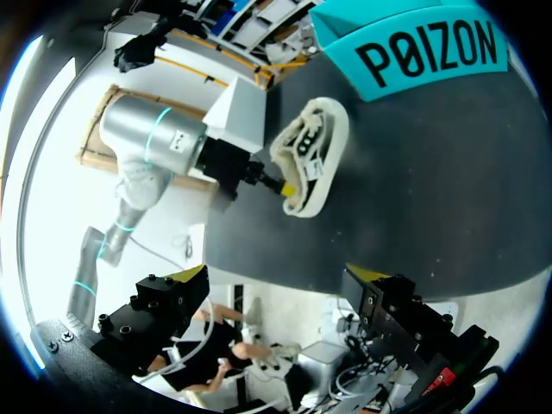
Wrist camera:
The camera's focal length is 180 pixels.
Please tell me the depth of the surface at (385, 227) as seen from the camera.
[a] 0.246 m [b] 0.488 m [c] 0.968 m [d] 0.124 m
[a]
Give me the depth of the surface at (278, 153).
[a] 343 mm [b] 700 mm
[a]
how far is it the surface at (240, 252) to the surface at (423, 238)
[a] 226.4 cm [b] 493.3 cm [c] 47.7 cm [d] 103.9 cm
[c]
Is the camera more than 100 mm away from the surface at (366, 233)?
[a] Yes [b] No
[a]
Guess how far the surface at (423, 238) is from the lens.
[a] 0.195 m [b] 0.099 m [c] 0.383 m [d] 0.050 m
[a]
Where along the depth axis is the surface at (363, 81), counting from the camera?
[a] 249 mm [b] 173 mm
[a]
